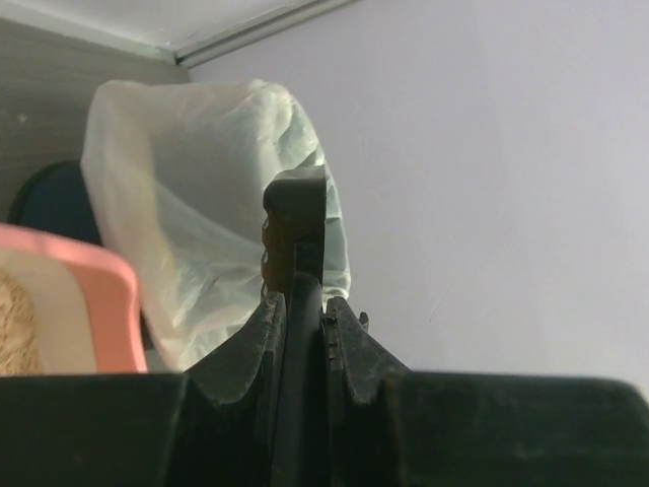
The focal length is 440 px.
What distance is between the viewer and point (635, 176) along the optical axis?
71.4 cm

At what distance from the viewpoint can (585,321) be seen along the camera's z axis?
2.577ft

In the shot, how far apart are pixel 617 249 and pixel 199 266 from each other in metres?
0.718

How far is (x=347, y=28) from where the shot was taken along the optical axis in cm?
74.7

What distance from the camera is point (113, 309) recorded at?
13.17 inches

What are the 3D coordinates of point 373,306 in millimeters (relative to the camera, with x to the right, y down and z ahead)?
(95, 124, 860)

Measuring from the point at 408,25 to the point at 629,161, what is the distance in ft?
1.369

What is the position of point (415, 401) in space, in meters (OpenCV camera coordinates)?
(0.007, 0.012, 0.033)

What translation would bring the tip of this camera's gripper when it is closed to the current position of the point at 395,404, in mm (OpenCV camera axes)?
(13, -6, -114)

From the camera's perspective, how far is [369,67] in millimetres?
755

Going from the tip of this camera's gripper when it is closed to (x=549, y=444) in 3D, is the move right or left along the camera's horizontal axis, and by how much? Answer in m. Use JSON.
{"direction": "right", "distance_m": 0.024}

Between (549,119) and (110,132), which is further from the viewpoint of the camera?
(549,119)

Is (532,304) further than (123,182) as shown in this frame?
Yes

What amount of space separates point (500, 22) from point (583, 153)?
0.249 metres

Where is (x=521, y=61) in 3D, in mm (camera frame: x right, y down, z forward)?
(314, -290, 707)

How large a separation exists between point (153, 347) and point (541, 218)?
26.12 inches

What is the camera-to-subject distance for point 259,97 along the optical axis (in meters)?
0.353

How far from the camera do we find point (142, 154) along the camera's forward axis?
356 millimetres

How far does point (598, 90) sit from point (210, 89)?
631 millimetres

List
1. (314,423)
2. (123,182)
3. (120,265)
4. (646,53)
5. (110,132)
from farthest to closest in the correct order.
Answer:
(646,53), (110,132), (123,182), (120,265), (314,423)

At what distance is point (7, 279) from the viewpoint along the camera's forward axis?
0.349m

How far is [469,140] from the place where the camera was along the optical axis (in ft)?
2.466

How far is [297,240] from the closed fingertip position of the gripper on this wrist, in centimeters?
3.5

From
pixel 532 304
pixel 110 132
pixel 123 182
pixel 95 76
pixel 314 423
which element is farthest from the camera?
pixel 532 304

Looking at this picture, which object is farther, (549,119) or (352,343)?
(549,119)

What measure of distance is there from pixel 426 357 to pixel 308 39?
2.071 feet

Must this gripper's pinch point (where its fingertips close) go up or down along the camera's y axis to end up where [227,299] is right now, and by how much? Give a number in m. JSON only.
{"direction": "down", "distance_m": 0.025}
